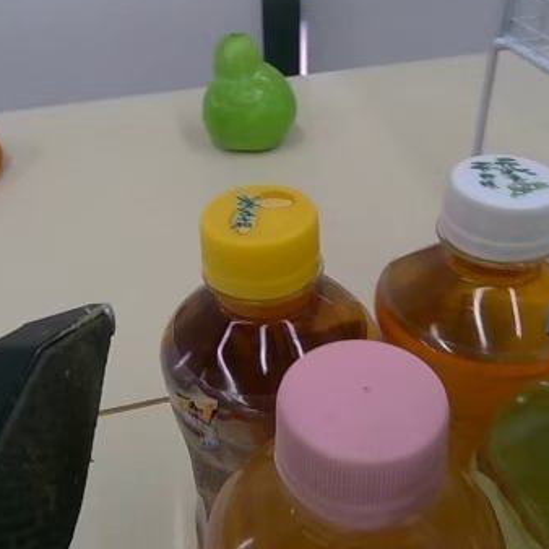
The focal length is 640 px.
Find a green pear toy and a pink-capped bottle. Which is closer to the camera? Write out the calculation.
Green pear toy: at (249, 99), depth ≈ 48.0 cm
Pink-capped bottle: at (350, 543), depth ≈ 11.6 cm
Compare the depths: 11.6 < 48.0
Closer: pink-capped bottle
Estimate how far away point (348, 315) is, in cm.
17.7
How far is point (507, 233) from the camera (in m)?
0.16
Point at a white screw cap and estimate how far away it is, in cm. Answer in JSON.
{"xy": [501, 215], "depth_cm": 15.8}
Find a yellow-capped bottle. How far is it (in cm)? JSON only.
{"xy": [267, 304], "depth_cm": 16.3}
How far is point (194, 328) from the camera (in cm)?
17.8
